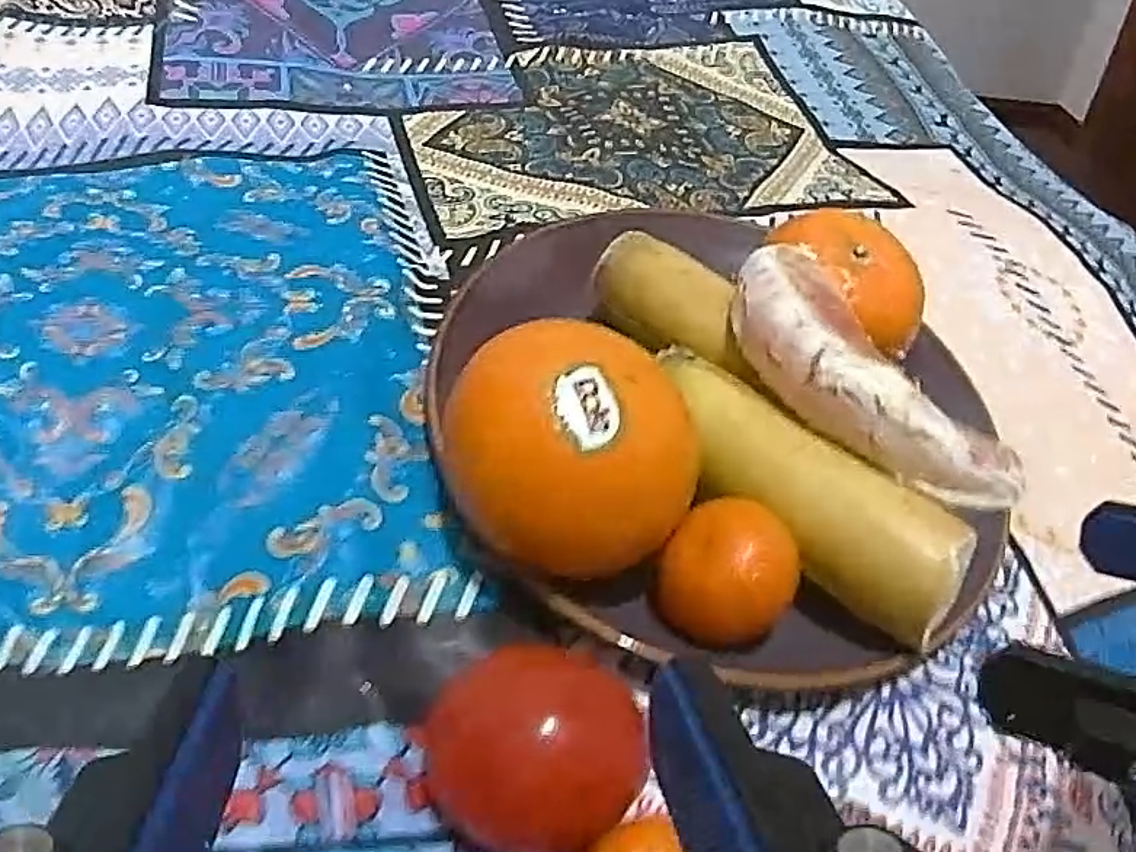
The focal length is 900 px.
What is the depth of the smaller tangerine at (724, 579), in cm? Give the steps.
Actual span ≈ 3.8 cm
Endpoints: (682, 636), (774, 514)
Apparent span = √((774 − 682)² + (636 − 514)²) = 153 px
Distance = focal length × actual span / apparent span = 900 × 3.8 / 153 = 22.4 cm
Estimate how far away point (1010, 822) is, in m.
0.19
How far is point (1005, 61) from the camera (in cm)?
166.4
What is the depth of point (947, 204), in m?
0.40
